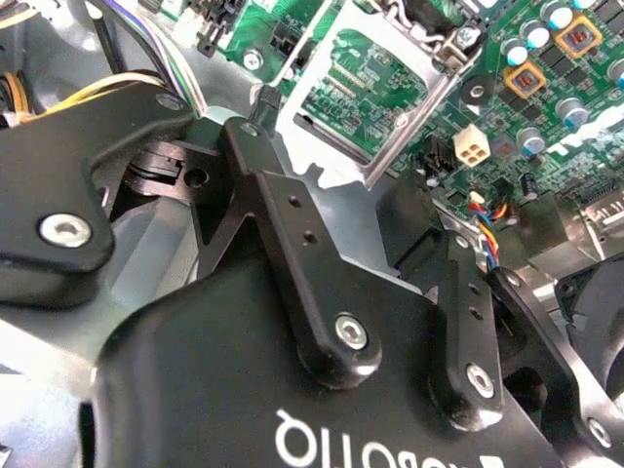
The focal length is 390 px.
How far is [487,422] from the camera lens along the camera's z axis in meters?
0.07

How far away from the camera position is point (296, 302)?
0.237 feet

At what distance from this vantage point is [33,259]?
5.6 cm

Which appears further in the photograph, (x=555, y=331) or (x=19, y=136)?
(x=555, y=331)

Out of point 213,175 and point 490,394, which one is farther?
point 213,175

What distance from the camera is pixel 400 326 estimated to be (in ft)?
0.28

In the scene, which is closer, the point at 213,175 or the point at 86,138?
the point at 86,138

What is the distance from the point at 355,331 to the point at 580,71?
0.14m

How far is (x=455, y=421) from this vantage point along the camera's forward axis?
0.07 m

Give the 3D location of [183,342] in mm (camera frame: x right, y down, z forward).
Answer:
(-20, 17, 60)

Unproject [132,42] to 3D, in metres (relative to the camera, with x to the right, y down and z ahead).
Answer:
(-0.079, -0.084, 0.170)

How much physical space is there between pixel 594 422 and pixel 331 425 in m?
0.07

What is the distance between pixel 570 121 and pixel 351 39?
0.09 meters

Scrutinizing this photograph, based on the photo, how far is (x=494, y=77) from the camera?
0.475 ft

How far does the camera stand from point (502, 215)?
181 millimetres

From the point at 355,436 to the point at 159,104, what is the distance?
0.293 feet

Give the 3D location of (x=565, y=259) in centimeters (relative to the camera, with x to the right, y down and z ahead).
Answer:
(11.1, 1.2, 16.5)

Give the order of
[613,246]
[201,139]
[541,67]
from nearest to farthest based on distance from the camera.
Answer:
1. [201,139]
2. [541,67]
3. [613,246]

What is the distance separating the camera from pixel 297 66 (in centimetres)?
14.7

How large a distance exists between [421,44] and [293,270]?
0.348ft

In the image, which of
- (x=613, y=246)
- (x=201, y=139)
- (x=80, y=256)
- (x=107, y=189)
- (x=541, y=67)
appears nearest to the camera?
(x=80, y=256)

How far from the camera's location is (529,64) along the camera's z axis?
5.21 inches
